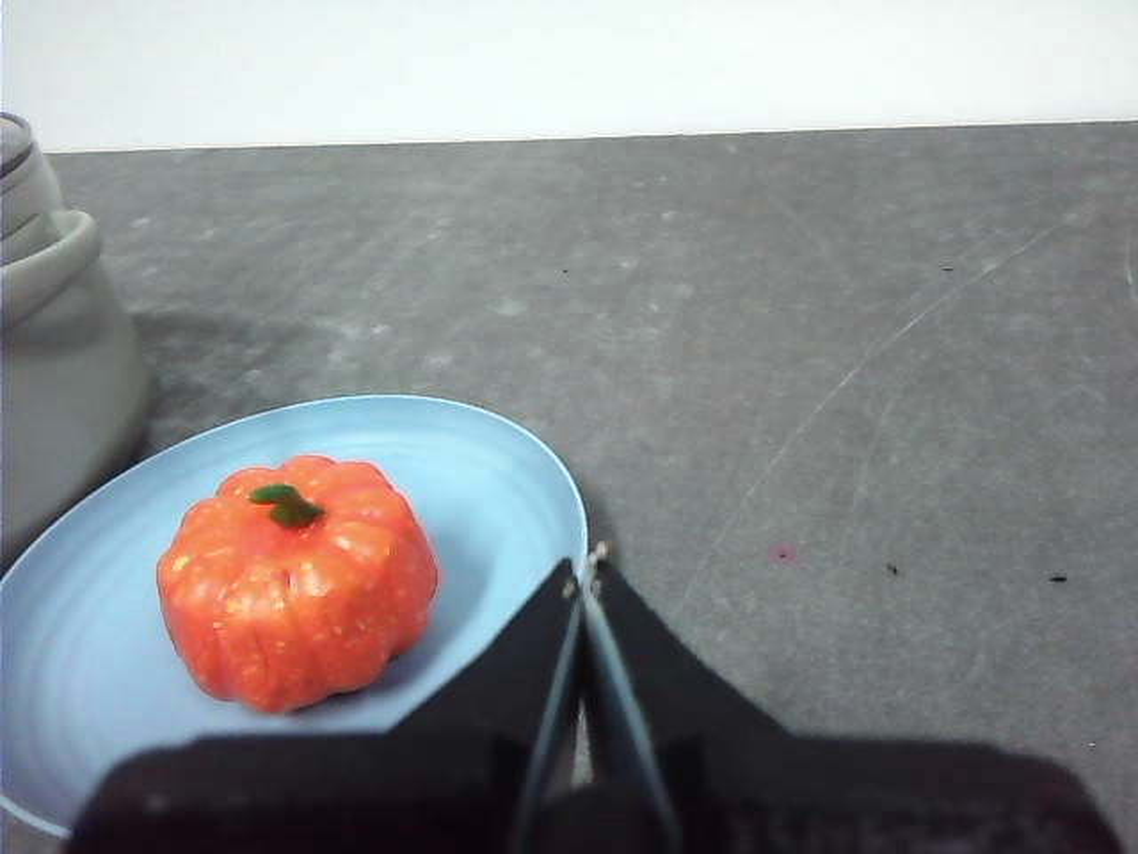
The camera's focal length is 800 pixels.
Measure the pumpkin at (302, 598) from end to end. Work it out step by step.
Real size ~ 7.5 cm
Edge pixels: (259, 469), (334, 694)
Size in pixels = sqrt((334 - 259)**2 + (694 - 469)**2) = 237 px
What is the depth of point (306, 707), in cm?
25.3
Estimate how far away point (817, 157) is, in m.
0.639
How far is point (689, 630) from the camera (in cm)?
26.8
